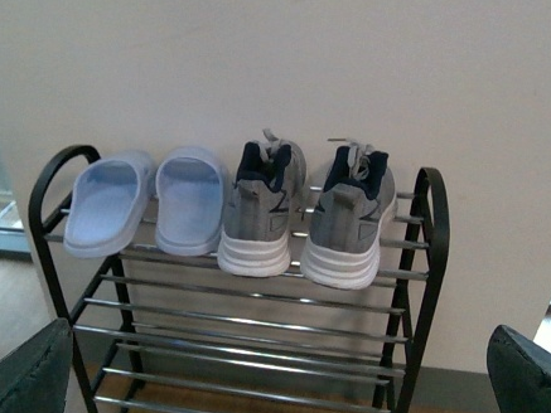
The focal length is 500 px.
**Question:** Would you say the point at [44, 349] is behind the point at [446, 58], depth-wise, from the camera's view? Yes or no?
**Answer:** No.

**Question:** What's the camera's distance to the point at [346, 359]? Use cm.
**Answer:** 84.2 cm.

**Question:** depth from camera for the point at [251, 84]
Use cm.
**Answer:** 59.5 cm.

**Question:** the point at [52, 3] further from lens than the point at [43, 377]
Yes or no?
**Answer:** Yes.

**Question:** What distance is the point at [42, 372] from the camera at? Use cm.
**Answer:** 8.1 cm.

